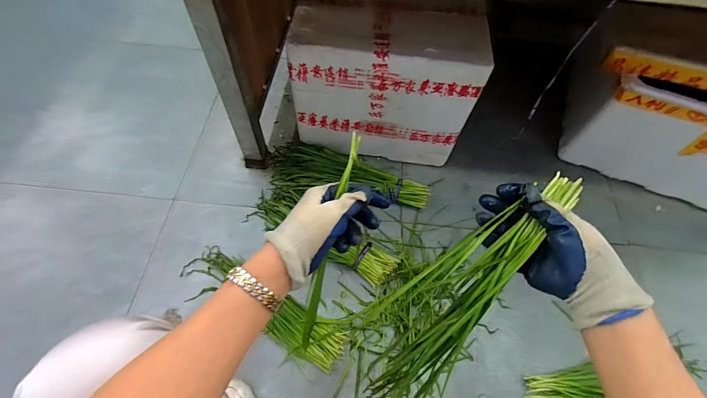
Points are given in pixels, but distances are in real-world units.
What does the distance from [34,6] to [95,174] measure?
895 mm

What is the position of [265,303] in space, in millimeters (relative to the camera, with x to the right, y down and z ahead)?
(-84, 100, 317)

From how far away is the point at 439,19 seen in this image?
0.76 meters

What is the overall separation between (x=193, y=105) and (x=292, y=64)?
0.50 meters

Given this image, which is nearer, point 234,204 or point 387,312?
point 387,312

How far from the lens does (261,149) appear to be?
896 mm

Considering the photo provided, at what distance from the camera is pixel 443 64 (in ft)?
2.25

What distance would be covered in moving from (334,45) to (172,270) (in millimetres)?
626

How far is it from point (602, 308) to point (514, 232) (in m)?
0.11

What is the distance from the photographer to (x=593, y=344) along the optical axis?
0.31 m

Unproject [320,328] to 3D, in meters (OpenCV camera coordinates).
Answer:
(-0.071, 0.283, 0.723)

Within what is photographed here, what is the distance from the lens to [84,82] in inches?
41.78

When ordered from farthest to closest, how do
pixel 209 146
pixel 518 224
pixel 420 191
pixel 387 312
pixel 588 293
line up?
pixel 209 146 → pixel 420 191 → pixel 387 312 → pixel 518 224 → pixel 588 293

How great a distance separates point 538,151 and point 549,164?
5.3 cm

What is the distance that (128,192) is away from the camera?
2.901 ft

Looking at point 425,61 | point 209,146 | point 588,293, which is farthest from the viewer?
point 209,146

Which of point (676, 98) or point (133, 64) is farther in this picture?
point (133, 64)

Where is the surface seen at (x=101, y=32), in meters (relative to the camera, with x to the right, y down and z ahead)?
(-0.922, -0.607, 1.212)

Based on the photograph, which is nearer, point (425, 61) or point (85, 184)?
point (425, 61)

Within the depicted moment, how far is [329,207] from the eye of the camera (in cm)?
35.1

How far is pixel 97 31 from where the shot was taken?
1214 mm

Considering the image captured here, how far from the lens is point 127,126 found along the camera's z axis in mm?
982

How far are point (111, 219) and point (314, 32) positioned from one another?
68.8cm
